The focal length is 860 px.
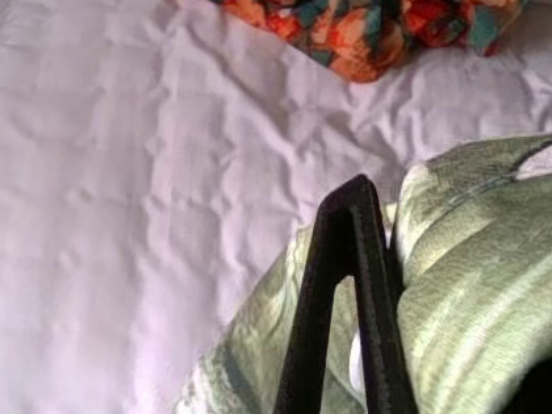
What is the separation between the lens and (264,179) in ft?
2.62

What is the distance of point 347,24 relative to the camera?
34.15 inches

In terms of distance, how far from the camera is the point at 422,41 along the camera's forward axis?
0.92 m

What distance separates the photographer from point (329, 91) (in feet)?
2.88

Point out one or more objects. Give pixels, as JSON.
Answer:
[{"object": "fabric", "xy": [529, 283]}]

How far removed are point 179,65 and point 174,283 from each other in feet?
0.88

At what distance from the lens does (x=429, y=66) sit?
90.0 cm

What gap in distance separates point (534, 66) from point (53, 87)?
50.4 centimetres

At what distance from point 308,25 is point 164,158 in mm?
216

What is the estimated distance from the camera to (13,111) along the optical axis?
84.9 cm

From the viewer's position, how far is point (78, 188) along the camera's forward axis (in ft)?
2.59

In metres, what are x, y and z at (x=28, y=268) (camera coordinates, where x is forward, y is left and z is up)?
(0.735, 0.212, -0.054)

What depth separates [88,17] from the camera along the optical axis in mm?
937

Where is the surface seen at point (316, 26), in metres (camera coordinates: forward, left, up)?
(0.889, -0.043, 0.187)
